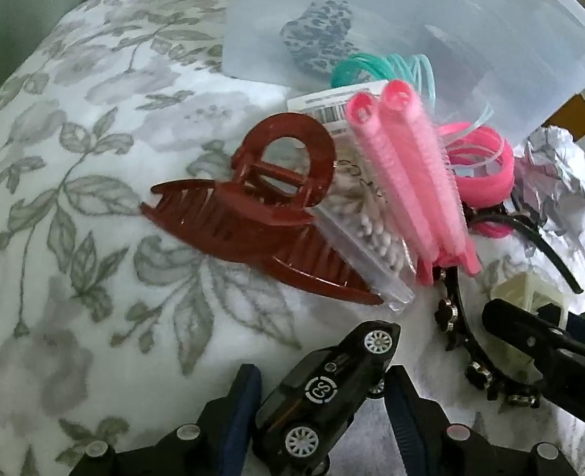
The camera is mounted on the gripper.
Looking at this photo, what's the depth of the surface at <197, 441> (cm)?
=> 6.4
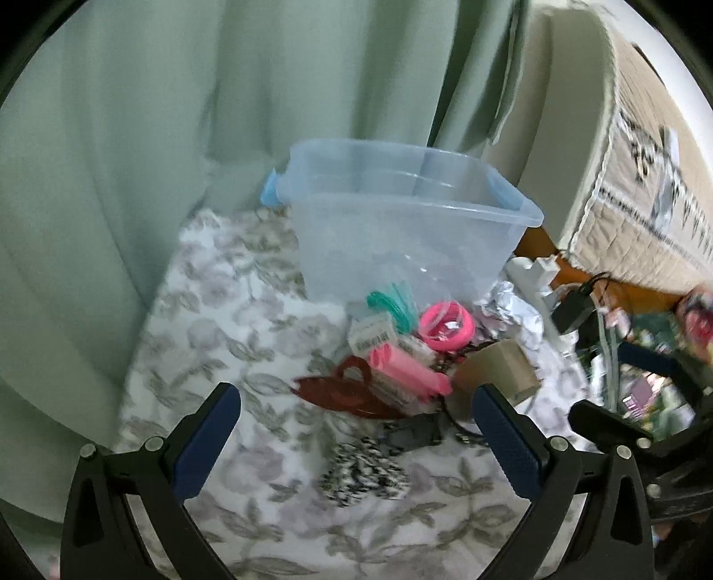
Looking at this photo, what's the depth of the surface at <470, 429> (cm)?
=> 25.9
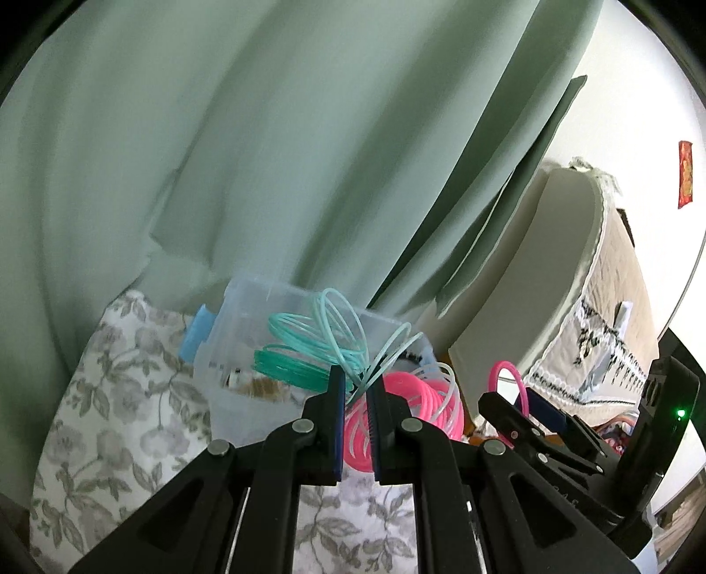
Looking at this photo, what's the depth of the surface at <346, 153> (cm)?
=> 33.2
